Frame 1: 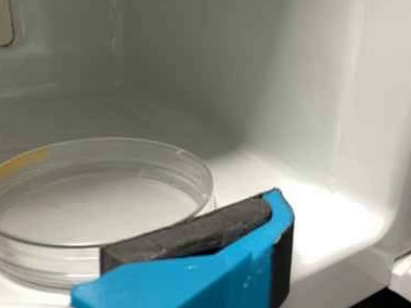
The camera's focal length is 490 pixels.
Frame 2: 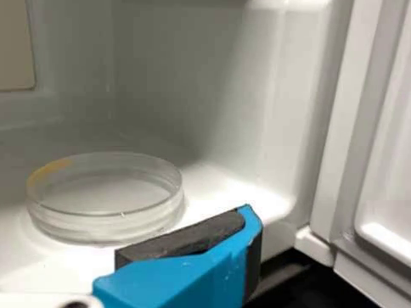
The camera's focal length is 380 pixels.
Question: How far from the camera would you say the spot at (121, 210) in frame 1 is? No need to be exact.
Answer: roughly 22 cm

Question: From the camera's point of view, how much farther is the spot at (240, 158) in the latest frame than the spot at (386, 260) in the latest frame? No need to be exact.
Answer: roughly 8 cm

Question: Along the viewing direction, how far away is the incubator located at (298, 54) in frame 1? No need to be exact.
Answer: roughly 23 cm

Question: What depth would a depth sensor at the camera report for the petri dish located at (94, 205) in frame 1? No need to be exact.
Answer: roughly 22 cm

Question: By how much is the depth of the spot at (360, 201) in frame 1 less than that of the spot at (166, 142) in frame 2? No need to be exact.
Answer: 15 cm

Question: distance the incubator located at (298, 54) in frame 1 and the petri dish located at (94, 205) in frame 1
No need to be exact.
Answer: roughly 12 cm

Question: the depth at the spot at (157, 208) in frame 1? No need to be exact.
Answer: roughly 22 cm

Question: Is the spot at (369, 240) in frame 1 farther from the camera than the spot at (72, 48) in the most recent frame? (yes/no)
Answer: no

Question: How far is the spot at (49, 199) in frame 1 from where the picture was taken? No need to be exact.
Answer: roughly 23 cm

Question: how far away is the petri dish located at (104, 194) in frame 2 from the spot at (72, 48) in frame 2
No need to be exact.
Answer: roughly 20 cm

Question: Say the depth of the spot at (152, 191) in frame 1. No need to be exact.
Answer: roughly 24 cm

